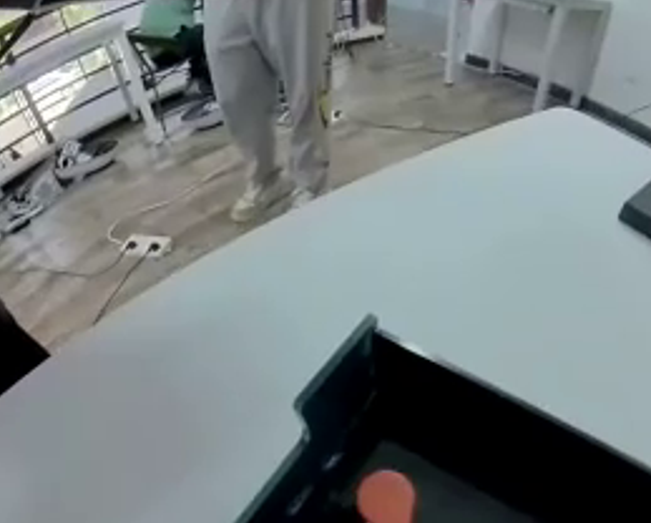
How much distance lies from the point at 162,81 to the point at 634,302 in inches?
114.89

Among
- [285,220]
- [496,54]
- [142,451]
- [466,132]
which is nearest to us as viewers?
[142,451]

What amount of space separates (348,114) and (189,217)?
113.1 centimetres

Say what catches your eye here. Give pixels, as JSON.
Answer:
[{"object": "dark open box", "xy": [333, 396]}]

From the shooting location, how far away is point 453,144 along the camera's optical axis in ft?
1.070

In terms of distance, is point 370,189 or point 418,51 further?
point 418,51

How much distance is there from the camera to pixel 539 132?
0.341 metres

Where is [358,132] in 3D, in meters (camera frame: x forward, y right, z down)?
(2.006, 0.155, -0.669)

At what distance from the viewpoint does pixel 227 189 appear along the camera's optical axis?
1634 mm

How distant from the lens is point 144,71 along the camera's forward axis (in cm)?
221.5

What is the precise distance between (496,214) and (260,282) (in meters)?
0.160

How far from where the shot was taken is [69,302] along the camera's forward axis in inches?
50.36

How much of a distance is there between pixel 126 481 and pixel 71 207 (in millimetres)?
2053

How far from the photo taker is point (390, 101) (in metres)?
2.316

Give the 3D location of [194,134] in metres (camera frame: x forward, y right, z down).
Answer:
(2.132, -0.709, -0.707)

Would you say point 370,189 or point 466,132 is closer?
point 370,189

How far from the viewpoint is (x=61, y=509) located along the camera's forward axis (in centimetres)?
13.6

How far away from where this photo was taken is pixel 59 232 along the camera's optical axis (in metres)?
1.652
